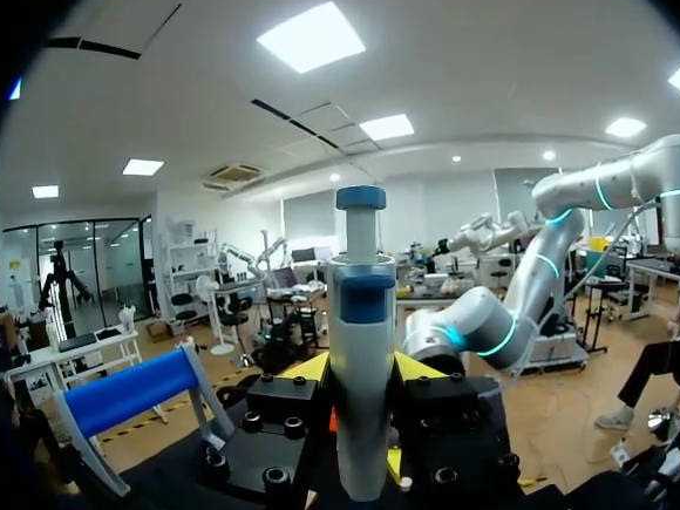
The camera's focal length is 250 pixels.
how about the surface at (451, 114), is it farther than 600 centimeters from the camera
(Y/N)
N
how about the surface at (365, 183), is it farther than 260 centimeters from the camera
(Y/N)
Y
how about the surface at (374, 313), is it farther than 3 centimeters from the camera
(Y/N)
Y
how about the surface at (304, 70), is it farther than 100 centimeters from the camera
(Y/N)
Y
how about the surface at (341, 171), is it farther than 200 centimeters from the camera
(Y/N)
Y
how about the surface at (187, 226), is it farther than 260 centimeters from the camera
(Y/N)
Y
